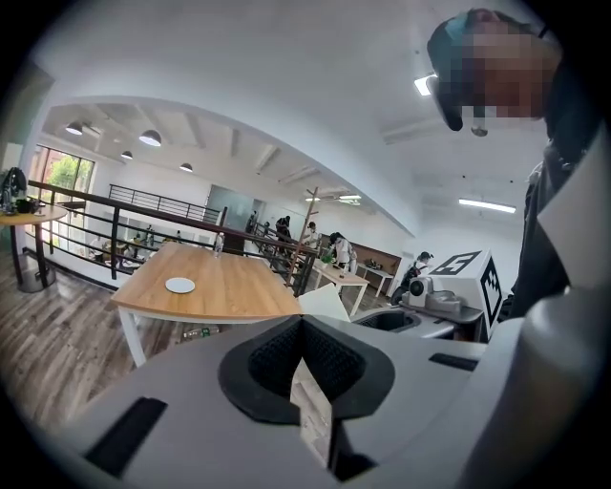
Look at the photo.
- the table located at (224, 290) camera distance: 0.79 m.
- the plate located at (179, 285) depth: 0.63 m.
- range to the surface at (238, 154): 5.66 m.
- d(the table located at (224, 290), the plate located at (179, 285)): 0.27 m.
- the surface at (278, 127) distance to camera: 1.48 m.
- d(the surface at (206, 159), the surface at (193, 276)): 7.27 m.
- the surface at (206, 159) observed depth: 5.40 m.
